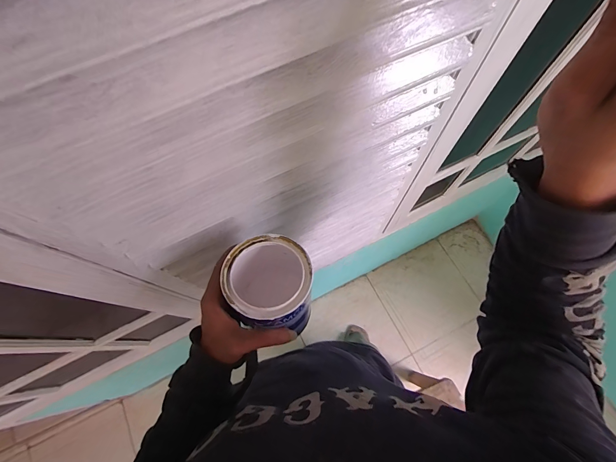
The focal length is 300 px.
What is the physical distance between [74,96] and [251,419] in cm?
31.0

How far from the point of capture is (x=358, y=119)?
325mm

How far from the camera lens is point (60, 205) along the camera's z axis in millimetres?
244

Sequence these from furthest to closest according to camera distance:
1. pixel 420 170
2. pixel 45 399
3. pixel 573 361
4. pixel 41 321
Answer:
pixel 45 399 → pixel 41 321 → pixel 420 170 → pixel 573 361

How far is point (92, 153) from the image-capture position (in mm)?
213

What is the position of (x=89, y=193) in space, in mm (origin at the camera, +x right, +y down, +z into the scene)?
(-176, -30, 245)

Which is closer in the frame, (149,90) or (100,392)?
(149,90)

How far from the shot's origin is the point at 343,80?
27.1 cm

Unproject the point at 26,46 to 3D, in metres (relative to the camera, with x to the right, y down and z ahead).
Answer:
(-0.137, -0.090, 0.148)

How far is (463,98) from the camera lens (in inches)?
15.60

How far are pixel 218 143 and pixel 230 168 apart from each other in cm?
3.6

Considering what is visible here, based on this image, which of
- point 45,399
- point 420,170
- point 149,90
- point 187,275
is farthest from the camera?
point 45,399

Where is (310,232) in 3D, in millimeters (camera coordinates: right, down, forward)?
(5, 3, 562)

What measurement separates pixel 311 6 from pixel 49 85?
16.0cm

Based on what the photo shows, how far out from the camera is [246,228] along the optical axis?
0.416m

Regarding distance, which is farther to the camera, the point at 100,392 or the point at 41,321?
the point at 100,392

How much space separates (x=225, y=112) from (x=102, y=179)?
11.0 centimetres

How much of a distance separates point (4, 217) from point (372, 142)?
0.358 meters

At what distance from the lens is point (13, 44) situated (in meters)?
0.146

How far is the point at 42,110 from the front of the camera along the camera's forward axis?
0.575 feet

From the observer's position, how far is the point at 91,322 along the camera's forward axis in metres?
0.815

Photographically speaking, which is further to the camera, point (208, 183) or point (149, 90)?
point (208, 183)

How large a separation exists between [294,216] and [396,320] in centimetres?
107.9
